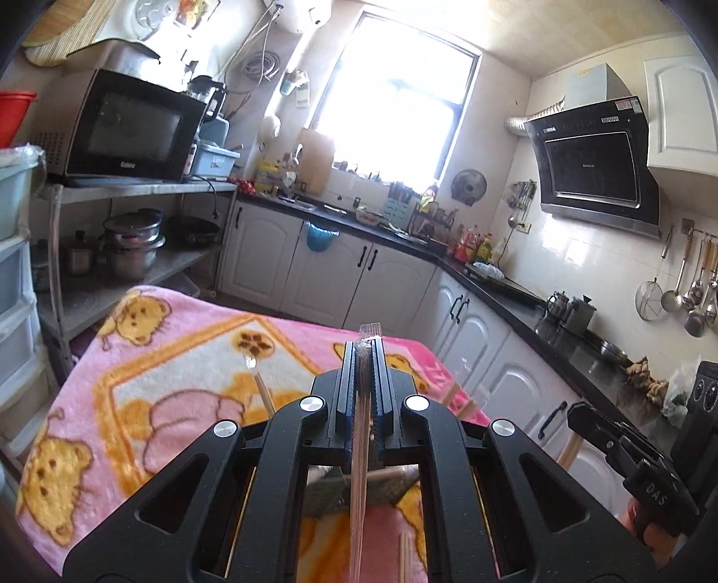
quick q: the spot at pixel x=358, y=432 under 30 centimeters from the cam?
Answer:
Yes.
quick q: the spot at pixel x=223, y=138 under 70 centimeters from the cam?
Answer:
No.
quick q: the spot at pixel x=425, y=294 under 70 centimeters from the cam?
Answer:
No.
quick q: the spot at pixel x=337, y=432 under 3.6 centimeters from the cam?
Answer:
No.
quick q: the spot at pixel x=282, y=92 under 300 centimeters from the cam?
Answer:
Yes.
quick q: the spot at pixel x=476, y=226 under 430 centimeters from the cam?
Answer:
Yes.
